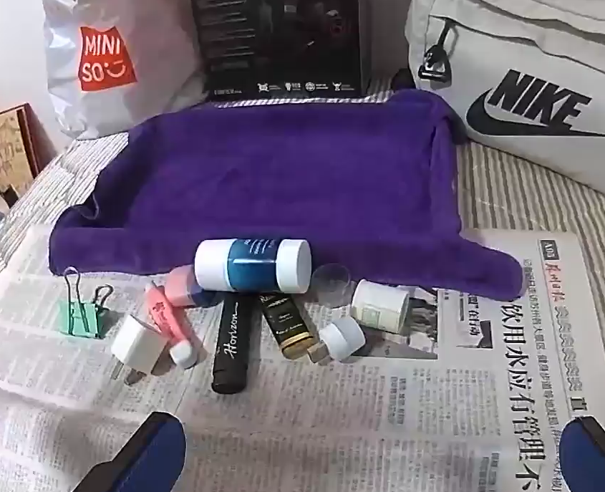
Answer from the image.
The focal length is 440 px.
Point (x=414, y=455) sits 20.4 cm from the camera.
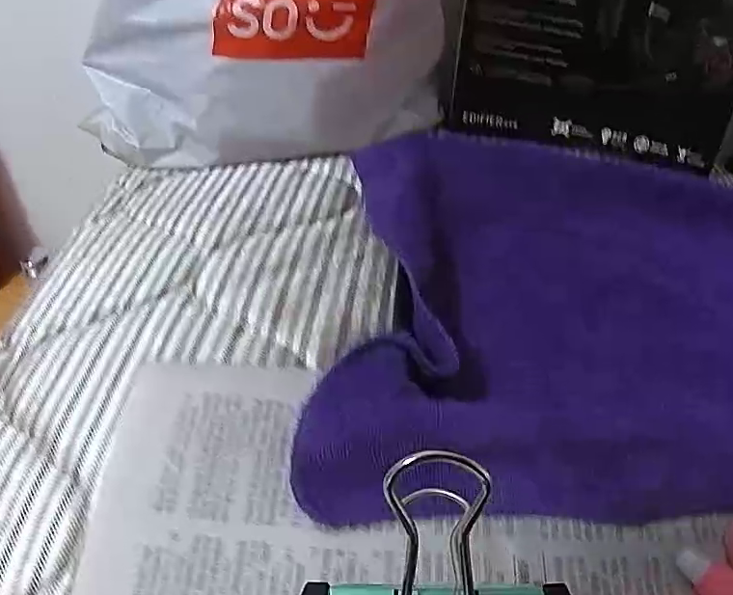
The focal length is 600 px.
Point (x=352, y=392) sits 18.2 cm from the camera.
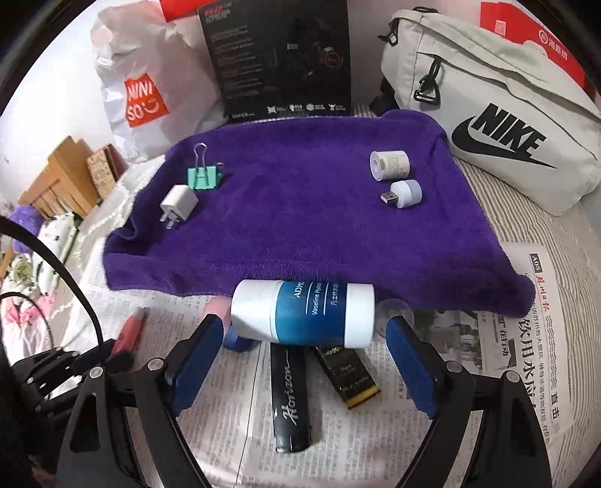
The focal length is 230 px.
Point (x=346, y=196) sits 20.7 cm from the camera.
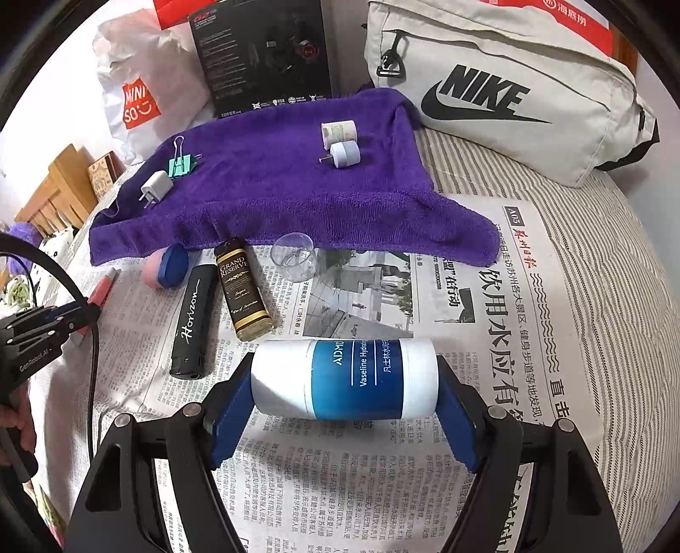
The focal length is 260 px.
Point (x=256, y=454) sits 10.1 cm from the camera.
